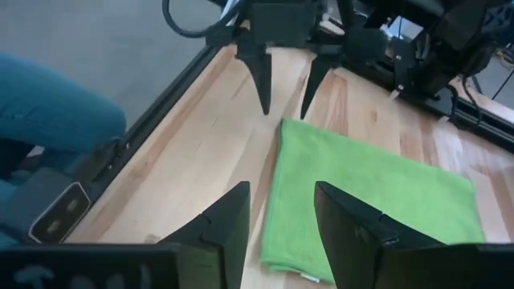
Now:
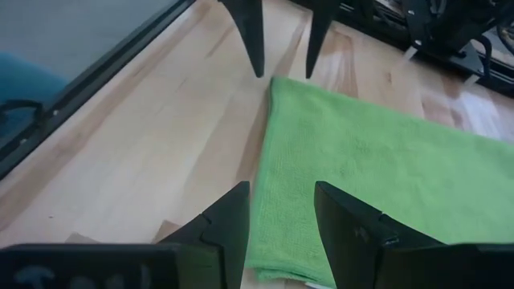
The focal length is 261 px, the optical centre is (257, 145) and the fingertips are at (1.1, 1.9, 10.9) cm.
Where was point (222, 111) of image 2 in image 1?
[244, 145]
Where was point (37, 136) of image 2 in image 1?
[118, 163]
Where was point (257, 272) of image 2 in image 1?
[268, 265]
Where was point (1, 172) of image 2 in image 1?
[100, 190]
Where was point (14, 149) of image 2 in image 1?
[105, 173]
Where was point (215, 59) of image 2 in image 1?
[238, 100]
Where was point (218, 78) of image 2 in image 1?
[241, 117]
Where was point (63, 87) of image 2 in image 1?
[131, 125]
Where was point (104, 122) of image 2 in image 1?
[161, 153]
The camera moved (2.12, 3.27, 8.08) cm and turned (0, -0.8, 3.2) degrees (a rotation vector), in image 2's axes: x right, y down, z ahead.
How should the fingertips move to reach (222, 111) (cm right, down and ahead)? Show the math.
In image 1: (244, 145)
Lens distortion: small
Without the rotation = (244, 145) rotated by (0, 0.8, -3.2) degrees = (248, 146)
Parallax in y = 146 − 111 = 35 px
Pixels from centre = 146 − 145 = 1 px
Depth = (focal length × move down − pixels from centre × move ahead) ÷ parallax = (261 × 3.27 − 1 × 8.08) ÷ 35 = (853.47 − 8.08) ÷ 35 = 845.39 ÷ 35 = 24.2 cm
Right of the camera = (x − centre x) × depth ÷ focal length = (222 − 257) × 24.2 ÷ 261 = -3.2 cm
Down from the camera = (y − centre y) × depth ÷ focal length = (111 − 145) × 24.2 ÷ 261 = -3.2 cm
Offset = (right, down, depth) − fingertips = (-3.2, -3.2, 24.2) − (1.1, 1.9, 10.9) = (-4.3, -5.1, 13.3) cm
Between the fingers? no
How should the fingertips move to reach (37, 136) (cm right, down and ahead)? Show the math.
In image 1: (118, 163)
Lens distortion: small
Without the rotation = (118, 163) rotated by (0, 0.8, -3.2) degrees = (124, 170)
Parallax in x = 124 − 37 = 87 px
Pixels from centre = 124 − 257 = -133 px
Depth = (focal length × move right − pixels from centre × move ahead) ÷ parallax = (261 × 2.12 − (-133) × 8.08) ÷ 87 = (553.32 − (-1074.64)) ÷ 87 = 1627.96 ÷ 87 = 18.7 cm
Right of the camera ≈ -16.0 cm
Down from the camera ≈ -0.7 cm
Offset = (right, down, depth) − fingertips = (-16.0, -0.7, 18.7) − (1.1, 1.9, 10.9) = (-17.1, -2.6, 7.8) cm
Between the fingers? no
